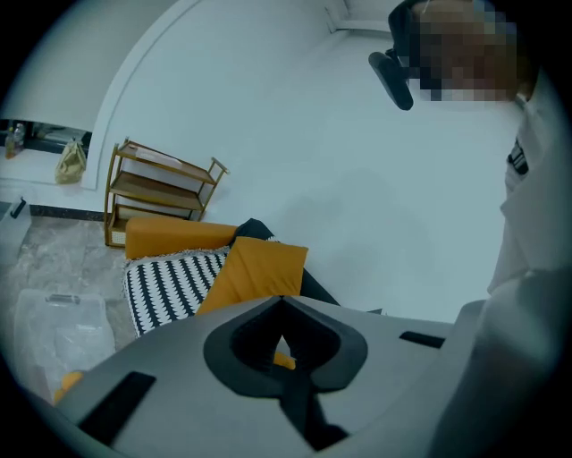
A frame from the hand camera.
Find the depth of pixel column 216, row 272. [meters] About 0.662 meters.
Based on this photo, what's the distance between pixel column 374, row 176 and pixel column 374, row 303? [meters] About 0.621 meters.
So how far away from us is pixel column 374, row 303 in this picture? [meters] About 0.544 meters.
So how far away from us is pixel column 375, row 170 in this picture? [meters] About 0.564 meters.
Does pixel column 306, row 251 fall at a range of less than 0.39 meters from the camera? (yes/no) No.
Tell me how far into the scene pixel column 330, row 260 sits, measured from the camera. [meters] About 0.662 meters.
